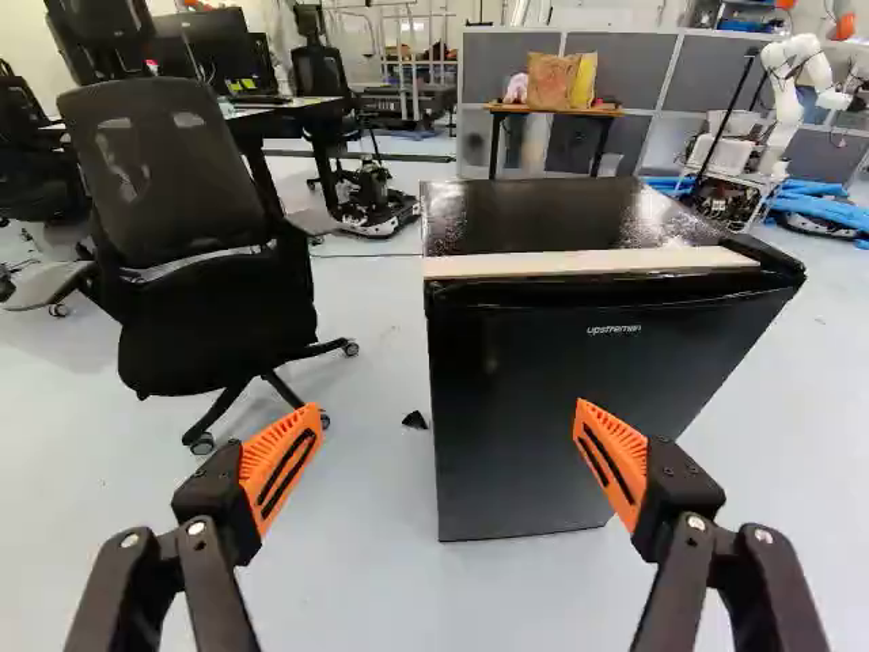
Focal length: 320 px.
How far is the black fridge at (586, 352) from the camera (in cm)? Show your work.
Actual size ≈ 44.3 cm
Edge pixels: (429, 362), (753, 343)
Apparent size = √((753 - 429)² + (362 - 343)²) = 325 px
Depth = focal length × actual size / apparent size = 320 × 44.3 / 325 = 43.6 cm
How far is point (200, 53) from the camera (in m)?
1.439
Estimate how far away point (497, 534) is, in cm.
83.9
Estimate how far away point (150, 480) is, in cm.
96.3
